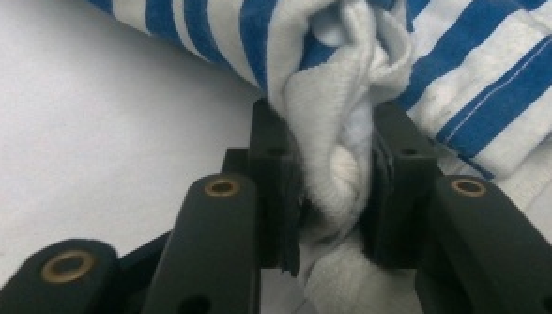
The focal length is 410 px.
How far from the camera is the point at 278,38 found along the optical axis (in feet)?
0.25

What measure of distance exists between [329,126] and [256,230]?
0.02m

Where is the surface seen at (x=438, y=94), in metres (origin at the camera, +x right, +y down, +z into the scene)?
(0.034, -0.013, 0.084)

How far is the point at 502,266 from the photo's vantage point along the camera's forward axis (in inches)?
2.09

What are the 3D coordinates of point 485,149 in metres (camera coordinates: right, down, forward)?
(0.042, -0.001, 0.079)

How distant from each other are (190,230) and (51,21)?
8.9cm

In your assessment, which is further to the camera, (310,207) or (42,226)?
(42,226)

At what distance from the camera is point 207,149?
11.1 cm

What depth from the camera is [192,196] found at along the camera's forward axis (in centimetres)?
6.9

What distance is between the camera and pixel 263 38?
0.08m

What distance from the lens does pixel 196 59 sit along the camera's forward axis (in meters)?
0.12

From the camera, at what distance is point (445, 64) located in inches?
3.39

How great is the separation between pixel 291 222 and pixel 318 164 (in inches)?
0.48

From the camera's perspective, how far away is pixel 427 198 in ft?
0.24

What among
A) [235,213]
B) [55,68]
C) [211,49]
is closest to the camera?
[235,213]

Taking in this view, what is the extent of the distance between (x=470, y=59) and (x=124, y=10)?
0.08 meters

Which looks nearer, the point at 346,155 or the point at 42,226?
the point at 346,155

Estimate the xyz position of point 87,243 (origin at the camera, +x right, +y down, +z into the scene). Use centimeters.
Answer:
(-2.8, 1.3, 6.2)

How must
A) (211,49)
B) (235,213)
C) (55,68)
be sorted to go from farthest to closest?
(55,68), (211,49), (235,213)

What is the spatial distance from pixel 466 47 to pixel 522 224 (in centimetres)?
4.2

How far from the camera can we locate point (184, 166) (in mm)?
109

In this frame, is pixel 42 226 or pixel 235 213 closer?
pixel 235 213

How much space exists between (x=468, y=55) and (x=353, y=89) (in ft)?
0.10
